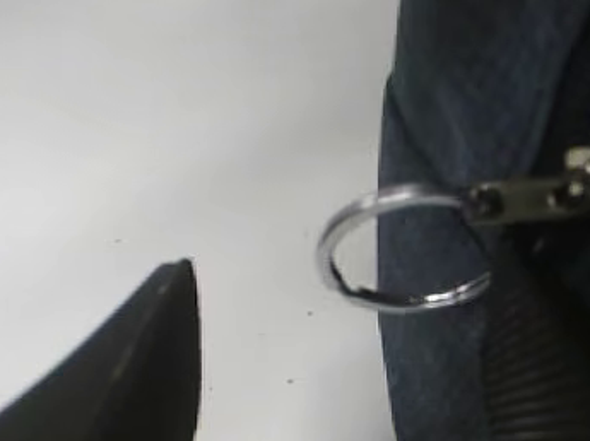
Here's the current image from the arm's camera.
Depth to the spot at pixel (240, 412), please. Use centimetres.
roughly 22.9 cm
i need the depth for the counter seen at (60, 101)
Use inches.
roughly 10.9 in
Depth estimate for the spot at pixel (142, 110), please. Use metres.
roughly 0.274 m
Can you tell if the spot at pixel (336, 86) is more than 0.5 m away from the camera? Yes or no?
no
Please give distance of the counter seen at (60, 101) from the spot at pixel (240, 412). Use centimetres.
roughly 11.9 cm
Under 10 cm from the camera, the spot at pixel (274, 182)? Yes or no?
no
